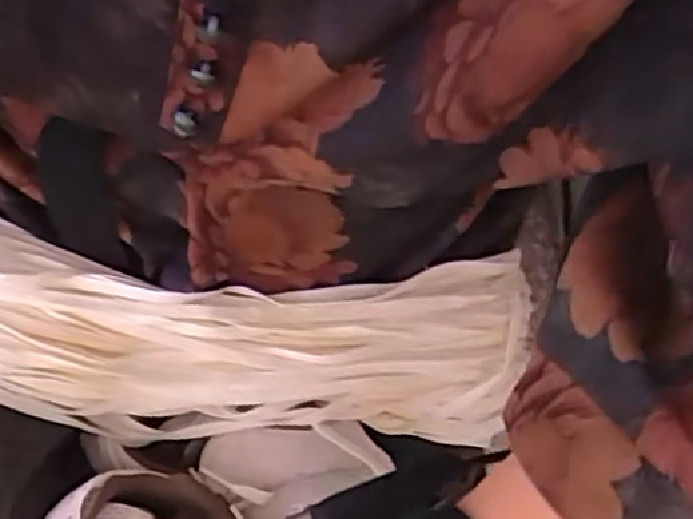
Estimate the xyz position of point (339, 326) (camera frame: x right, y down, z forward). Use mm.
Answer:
(-6, 40, 487)

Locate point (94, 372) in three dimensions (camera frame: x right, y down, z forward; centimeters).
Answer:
(-14.1, 6.3, 43.6)

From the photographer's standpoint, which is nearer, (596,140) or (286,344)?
(596,140)

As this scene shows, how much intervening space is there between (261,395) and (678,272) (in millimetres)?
237

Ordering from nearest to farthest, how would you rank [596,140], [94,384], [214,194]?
[596,140] → [214,194] → [94,384]

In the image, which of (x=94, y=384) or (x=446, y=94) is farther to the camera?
(x=94, y=384)

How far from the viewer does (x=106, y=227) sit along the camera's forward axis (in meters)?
0.409

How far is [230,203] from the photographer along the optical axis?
376mm

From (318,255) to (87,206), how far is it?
122 mm

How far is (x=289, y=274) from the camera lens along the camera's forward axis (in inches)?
17.60

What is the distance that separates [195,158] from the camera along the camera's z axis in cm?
33.9

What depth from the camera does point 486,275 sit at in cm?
53.6

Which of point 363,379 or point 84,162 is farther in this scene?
point 363,379

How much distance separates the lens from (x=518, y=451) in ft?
1.084

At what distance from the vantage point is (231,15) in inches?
10.89

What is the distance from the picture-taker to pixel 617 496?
30.3cm

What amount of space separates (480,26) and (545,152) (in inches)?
3.10

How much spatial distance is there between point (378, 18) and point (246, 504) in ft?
0.959

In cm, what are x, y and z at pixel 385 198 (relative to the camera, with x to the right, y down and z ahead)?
(1.3, -2.4, 33.8)

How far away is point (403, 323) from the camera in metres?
0.503

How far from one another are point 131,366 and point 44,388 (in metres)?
0.051

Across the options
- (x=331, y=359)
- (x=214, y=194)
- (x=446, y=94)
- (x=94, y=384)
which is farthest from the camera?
(x=331, y=359)

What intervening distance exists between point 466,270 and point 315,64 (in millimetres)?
271
